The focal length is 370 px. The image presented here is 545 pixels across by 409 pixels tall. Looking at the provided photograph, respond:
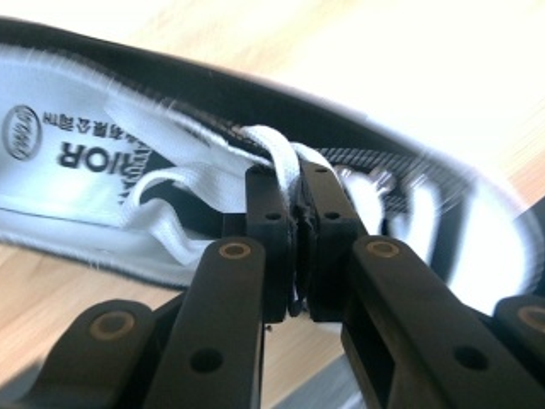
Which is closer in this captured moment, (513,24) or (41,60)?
(41,60)

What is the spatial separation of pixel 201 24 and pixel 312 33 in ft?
0.161

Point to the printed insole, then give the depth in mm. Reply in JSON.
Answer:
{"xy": [11, 149], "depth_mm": 149}

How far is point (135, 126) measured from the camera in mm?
150

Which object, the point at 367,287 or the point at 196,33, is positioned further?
the point at 196,33

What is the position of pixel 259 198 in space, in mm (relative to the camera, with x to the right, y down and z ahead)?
(-4, -2, 99)

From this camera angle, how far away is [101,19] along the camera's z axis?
0.494 feet

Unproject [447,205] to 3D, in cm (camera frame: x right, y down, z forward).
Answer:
(8.1, 0.0, 17.5)

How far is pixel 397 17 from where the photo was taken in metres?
0.172

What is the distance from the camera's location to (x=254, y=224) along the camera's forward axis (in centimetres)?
8.8

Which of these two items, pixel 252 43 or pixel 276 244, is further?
pixel 252 43

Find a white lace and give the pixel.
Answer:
(280, 167)

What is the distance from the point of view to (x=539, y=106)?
7.54 inches

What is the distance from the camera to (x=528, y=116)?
19.1cm

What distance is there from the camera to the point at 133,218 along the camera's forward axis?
0.527ft

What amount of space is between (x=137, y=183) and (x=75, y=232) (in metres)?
0.035

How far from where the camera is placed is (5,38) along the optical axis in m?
0.133

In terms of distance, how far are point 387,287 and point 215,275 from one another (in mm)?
32

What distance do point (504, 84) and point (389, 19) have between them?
0.225ft
